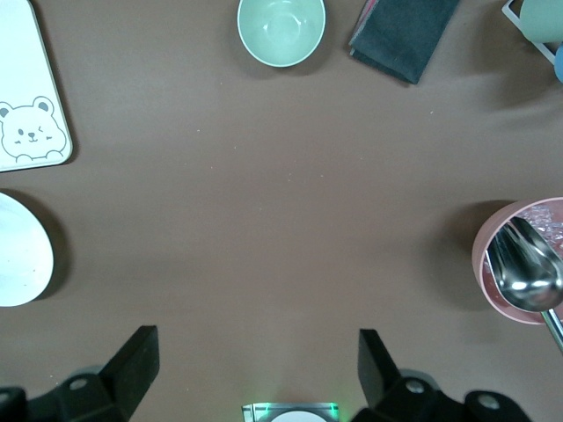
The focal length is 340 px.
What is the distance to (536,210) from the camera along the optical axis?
52.5 cm

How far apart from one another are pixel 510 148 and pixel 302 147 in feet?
1.081

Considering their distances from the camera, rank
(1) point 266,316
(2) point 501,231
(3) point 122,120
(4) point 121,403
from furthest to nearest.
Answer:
(1) point 266,316 > (3) point 122,120 > (2) point 501,231 > (4) point 121,403

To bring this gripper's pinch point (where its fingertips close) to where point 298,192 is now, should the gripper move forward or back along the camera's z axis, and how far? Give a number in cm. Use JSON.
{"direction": "forward", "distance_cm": 40.8}

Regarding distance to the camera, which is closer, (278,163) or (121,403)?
(121,403)

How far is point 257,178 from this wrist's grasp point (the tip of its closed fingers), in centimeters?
42.4

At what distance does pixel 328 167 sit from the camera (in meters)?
0.559

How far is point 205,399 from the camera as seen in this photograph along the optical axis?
2.259 feet

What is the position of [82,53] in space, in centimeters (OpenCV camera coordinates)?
(-32.0, -25.3, 53.6)

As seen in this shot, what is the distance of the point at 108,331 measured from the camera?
2.173 feet

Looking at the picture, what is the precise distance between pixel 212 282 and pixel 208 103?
0.313 meters

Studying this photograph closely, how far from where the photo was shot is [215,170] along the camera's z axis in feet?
1.873

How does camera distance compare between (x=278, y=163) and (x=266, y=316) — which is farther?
(x=266, y=316)

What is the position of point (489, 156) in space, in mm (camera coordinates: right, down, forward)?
(328, -90, 539)

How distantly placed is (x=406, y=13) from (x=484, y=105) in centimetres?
18.2

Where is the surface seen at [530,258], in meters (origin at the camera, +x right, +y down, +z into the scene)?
(0.378, 0.071, 0.515)

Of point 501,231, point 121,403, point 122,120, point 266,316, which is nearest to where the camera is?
point 121,403

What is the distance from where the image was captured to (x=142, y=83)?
542 mm

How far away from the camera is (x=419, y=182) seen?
1.823 feet

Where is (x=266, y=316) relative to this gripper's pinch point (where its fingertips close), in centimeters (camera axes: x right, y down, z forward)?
(-2.0, 13.3, 46.9)

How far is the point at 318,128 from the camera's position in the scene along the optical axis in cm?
54.4

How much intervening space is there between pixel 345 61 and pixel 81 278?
60.5 centimetres

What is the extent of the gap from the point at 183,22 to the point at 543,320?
716 millimetres

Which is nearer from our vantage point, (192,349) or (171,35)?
(171,35)

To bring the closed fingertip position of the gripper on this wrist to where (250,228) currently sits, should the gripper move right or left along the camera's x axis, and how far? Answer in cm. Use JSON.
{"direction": "left", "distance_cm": 4.7}

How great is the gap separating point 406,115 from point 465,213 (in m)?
0.191

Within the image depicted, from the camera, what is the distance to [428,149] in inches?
21.32
